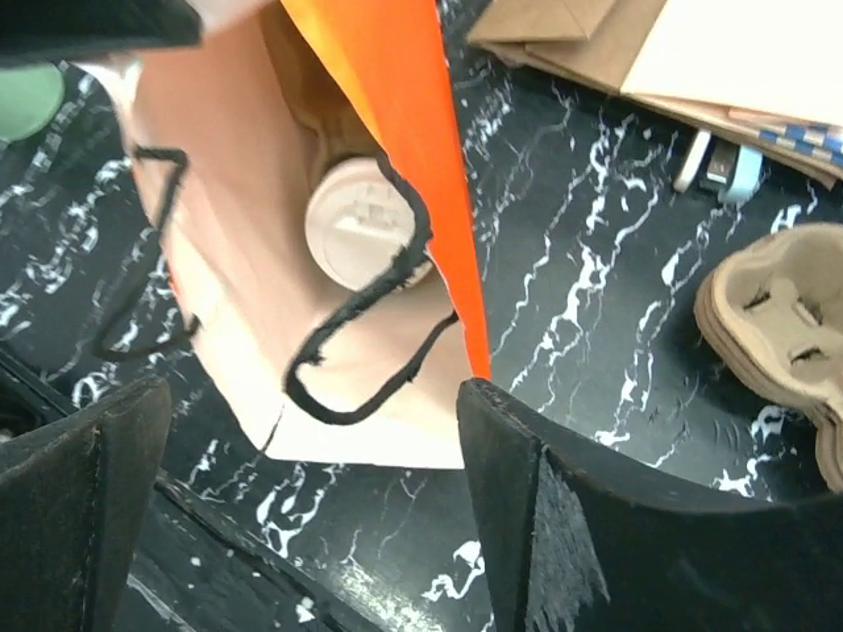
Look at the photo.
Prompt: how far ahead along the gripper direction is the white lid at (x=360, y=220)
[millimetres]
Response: 201 millimetres.

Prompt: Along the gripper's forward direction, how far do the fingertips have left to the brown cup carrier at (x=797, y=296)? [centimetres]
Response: 17.6 centimetres.

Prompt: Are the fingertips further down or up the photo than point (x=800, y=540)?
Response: Up.

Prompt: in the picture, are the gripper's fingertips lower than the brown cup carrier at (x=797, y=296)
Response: Yes.

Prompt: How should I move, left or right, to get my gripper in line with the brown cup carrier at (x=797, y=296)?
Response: Right.

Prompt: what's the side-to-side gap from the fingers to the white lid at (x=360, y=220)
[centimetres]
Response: 2.4 centimetres to the right.

